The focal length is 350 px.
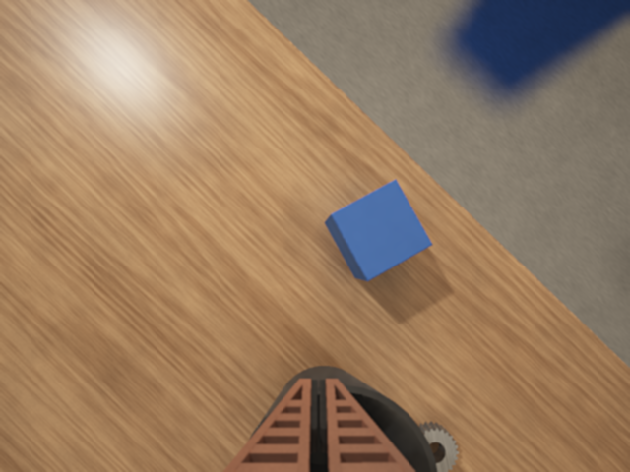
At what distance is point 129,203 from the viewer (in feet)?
0.749

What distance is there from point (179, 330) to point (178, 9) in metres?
0.218

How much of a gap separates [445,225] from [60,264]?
25.5cm

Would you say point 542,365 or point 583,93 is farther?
point 583,93

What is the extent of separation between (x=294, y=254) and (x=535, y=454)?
0.687ft

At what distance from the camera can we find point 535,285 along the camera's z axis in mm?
241

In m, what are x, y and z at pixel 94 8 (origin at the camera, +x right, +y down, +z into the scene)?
(-0.149, -0.155, 0.236)

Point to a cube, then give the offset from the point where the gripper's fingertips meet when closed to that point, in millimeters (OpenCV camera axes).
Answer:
[377, 232], offset (34, -49, 88)

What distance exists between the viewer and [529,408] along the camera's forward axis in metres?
0.235

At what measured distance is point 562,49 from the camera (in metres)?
0.925

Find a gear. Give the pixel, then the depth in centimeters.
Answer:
(445, 445), 22.0 centimeters

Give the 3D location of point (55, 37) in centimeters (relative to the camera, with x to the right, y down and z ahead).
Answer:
(-17.4, -13.3, 23.3)

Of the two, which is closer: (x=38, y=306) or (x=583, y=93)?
(x=38, y=306)

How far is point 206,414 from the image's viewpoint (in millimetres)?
222

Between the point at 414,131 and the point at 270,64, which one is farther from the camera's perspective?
the point at 414,131

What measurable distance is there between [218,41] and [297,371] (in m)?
0.230

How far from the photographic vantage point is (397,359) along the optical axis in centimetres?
23.2

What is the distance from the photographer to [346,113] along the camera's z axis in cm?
24.2

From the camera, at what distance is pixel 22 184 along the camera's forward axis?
225 mm
